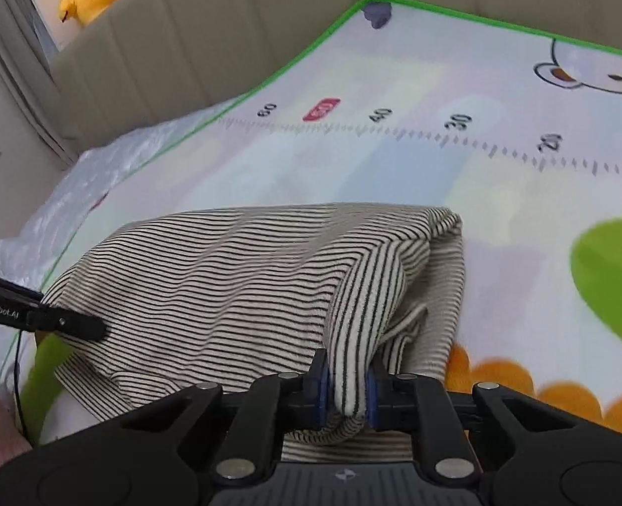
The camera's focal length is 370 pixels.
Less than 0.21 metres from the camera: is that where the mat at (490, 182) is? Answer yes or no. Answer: No.
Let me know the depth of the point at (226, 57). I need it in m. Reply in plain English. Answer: Estimated at 0.646 metres.
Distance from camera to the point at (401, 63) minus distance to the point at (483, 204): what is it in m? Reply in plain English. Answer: The point at (401, 63) sits 0.207 metres further back.
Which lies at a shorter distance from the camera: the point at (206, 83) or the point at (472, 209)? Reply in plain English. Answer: Should be the point at (472, 209).
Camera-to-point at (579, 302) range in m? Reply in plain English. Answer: Maybe 0.181 metres.
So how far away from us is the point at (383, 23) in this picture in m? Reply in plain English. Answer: Looks like 0.496 metres.
